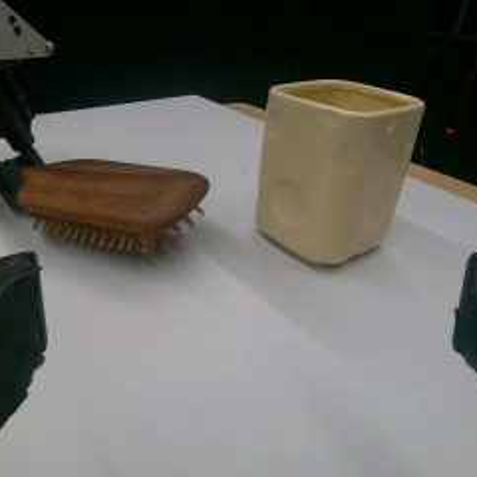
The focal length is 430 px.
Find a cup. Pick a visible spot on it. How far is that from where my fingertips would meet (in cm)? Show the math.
Where the fingertips would meet: pixel (246, 263), depth ≈ 11.2 cm
Cup: pixel (342, 124), depth ≈ 24.5 cm
Forward = object depth - fingertip depth = 24.5 - 11.2 = 13.3 cm
Right of the fingertips ≈ 6.6 cm
Down from the fingertips ≈ -7.1 cm
Distance = sqrt(forward^2 + right^2 + down^2) = sqrt(13.3^2 + 6.6^2 + (-7.1)^2) = 16.5 cm
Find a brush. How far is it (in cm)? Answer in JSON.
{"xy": [112, 203], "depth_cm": 27.2}
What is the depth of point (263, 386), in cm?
21.1
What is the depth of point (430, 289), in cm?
28.8
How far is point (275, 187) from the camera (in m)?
0.301
